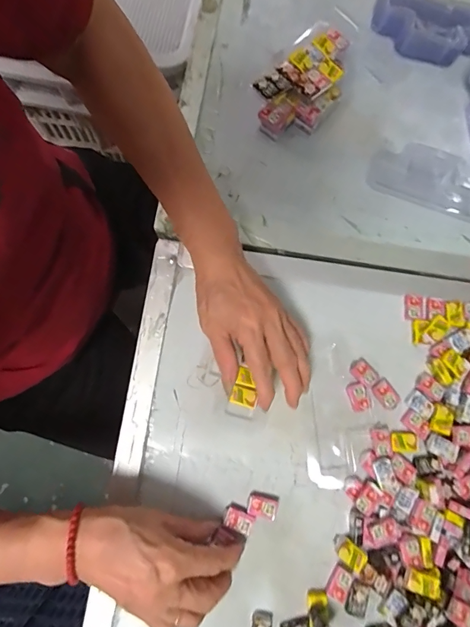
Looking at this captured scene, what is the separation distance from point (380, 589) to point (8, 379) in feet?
1.304

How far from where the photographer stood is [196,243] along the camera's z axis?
1.063 feet

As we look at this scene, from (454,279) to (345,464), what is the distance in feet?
0.746

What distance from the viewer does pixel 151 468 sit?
0.352 meters

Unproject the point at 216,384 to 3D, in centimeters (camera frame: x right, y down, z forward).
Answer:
(-1.8, 7.0, 37.2)

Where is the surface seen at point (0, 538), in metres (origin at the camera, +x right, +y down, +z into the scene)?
(-0.167, 0.160, 0.269)

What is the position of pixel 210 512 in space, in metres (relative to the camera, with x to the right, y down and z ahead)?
(-0.022, 0.181, 0.343)

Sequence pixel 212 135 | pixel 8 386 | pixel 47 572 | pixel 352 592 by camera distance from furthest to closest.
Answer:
pixel 212 135
pixel 8 386
pixel 352 592
pixel 47 572

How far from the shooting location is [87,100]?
0.317 m

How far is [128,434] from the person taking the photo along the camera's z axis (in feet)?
1.162

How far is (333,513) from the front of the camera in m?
0.356

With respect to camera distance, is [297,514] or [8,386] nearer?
[297,514]

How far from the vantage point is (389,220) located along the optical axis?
420 mm

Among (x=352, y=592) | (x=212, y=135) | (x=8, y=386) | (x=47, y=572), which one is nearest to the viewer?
(x=47, y=572)

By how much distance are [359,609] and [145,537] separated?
0.203m

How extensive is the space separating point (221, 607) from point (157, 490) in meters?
0.111

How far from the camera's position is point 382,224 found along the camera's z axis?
1.370 feet

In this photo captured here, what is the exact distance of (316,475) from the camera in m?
0.361

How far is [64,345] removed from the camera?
1.389ft

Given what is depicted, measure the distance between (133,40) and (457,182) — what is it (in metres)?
0.367

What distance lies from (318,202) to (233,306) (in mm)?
189

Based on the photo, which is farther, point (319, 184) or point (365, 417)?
point (319, 184)
